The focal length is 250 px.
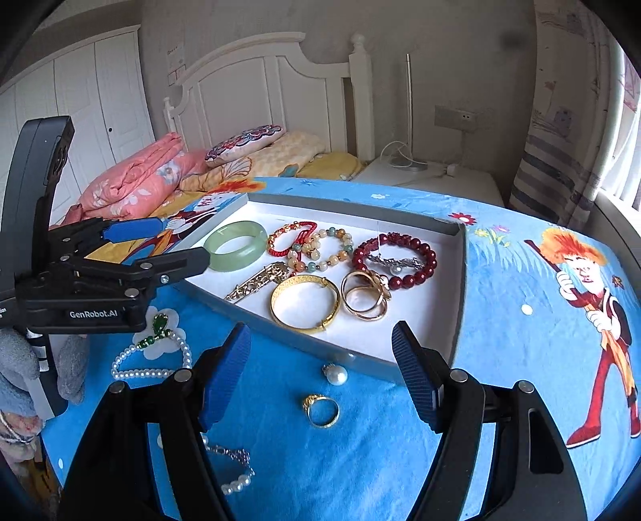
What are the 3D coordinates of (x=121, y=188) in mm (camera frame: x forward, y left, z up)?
(739, 842, 323)

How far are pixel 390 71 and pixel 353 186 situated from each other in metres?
0.784

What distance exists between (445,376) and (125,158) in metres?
2.429

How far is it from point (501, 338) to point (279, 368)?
0.585 feet

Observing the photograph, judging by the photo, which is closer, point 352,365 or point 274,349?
point 352,365

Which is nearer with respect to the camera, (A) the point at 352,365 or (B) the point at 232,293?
(A) the point at 352,365

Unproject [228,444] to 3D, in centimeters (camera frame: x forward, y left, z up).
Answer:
(12.3, 6.3, -11.9)

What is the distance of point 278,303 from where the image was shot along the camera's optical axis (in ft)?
0.700

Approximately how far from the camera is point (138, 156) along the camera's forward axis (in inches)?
33.23

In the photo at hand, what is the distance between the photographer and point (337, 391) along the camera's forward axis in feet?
0.493

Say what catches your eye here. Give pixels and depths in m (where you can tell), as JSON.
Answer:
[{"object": "gold ring", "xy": [322, 410]}, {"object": "blue cloth", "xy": [500, 340], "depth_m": 0.156}]

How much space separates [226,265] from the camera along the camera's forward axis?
0.804 ft

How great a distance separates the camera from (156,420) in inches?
2.19

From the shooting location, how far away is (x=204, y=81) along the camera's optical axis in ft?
3.483

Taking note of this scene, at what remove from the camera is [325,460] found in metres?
0.115

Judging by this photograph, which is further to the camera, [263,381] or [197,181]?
[197,181]

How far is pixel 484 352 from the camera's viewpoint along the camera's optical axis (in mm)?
153

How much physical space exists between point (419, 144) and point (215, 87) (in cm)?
118.1
